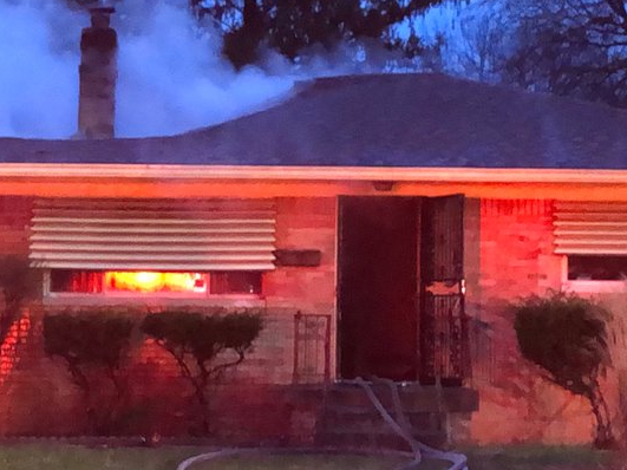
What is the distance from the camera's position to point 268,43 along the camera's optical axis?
97.8 feet

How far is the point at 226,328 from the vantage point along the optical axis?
48.8 ft

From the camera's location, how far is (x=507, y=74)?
30.4 m

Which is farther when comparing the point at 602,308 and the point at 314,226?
the point at 314,226

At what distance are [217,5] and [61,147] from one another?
14222mm

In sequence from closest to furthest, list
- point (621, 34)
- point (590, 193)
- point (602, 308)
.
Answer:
1. point (602, 308)
2. point (590, 193)
3. point (621, 34)

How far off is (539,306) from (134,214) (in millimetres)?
4408

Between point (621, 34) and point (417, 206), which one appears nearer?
point (417, 206)

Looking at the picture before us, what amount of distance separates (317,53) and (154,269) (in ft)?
50.8

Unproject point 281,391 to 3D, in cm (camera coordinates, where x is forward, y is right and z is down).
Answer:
(1547, -34, 167)

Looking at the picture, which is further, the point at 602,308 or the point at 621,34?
the point at 621,34

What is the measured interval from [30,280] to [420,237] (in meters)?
4.47

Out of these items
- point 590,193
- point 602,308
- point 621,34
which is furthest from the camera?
point 621,34

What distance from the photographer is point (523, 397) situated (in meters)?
15.5

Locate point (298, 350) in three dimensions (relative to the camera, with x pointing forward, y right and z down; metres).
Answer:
(15.48, -0.16, 1.23)

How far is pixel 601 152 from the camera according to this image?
15.8 metres

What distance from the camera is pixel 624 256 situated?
622 inches

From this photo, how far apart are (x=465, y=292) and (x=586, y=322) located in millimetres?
1678

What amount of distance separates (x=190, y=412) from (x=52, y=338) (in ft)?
5.64

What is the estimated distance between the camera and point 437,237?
16.1m

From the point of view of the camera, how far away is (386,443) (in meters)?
14.5

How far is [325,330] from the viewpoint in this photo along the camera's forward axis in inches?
612

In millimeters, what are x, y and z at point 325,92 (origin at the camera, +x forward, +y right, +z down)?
(20059, 157, -1948)
